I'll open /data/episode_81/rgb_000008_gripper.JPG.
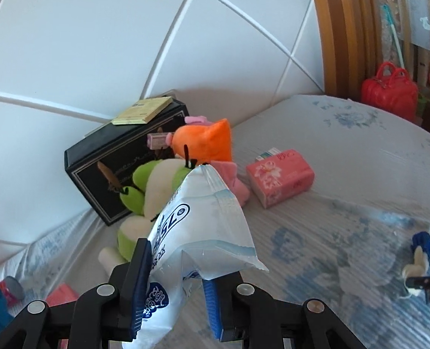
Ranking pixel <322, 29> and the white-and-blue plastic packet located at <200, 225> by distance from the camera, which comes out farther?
Pixel <322, 29>.
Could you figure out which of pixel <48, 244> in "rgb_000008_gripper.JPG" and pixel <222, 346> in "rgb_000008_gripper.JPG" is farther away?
Pixel <48, 244> in "rgb_000008_gripper.JPG".
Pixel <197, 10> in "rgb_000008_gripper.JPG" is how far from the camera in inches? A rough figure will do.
20 inches.
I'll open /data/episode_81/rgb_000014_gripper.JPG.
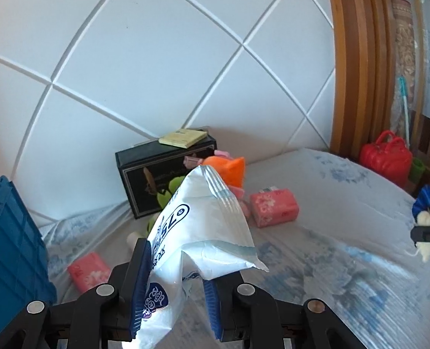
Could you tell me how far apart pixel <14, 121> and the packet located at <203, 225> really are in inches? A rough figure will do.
28 inches.
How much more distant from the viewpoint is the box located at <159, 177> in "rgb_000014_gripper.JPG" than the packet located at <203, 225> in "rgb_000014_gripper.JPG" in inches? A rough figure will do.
21 inches.
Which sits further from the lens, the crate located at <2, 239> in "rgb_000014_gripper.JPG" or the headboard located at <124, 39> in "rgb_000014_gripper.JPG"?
The headboard.
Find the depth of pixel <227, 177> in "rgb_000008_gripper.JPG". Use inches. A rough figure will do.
17 inches.
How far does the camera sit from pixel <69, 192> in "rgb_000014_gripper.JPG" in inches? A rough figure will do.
26 inches.
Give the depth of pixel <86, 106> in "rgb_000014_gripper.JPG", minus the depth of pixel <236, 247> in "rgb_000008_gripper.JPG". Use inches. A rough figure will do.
19 inches.
